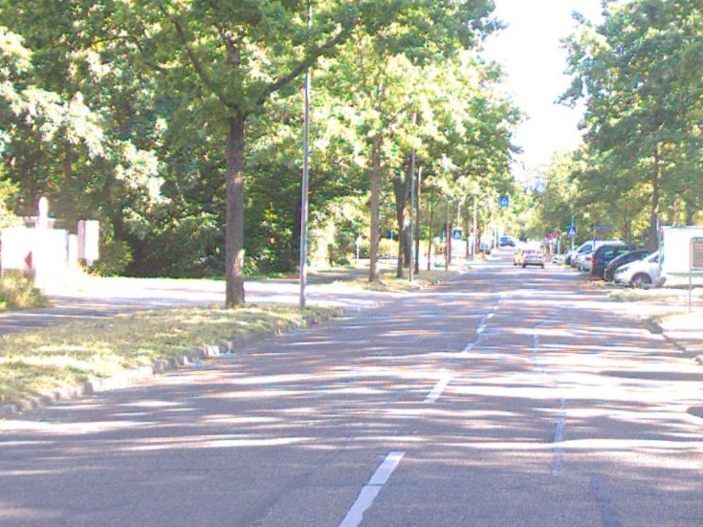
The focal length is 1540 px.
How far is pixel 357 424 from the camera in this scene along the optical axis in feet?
44.5

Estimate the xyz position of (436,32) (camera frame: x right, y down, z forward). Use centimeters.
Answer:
(178, -459, 3227)

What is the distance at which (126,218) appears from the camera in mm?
60289

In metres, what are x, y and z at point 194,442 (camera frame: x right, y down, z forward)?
(-1.27, 1.39, 12.92)

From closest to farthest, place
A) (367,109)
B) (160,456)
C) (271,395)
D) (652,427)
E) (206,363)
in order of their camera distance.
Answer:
(160,456), (652,427), (271,395), (206,363), (367,109)

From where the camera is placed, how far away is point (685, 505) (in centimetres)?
917

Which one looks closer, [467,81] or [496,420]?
[496,420]

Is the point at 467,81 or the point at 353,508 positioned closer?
the point at 353,508

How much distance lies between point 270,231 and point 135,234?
18328mm

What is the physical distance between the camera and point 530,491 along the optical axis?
9786 mm

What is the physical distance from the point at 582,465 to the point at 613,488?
1161 mm

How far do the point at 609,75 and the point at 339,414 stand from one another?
169 feet

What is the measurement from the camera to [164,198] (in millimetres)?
60248

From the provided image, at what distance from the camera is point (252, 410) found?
15.1m

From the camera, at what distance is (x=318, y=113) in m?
57.9

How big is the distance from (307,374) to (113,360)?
271 centimetres

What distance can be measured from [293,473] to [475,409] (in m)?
4.20

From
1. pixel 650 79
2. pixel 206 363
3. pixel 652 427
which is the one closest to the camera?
pixel 652 427

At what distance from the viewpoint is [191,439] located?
513 inches

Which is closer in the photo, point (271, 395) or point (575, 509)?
point (575, 509)

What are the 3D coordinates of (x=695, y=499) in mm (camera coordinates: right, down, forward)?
(2115, 1394, 9384)

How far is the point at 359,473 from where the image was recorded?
10639 millimetres

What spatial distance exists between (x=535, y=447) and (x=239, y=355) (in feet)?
43.0
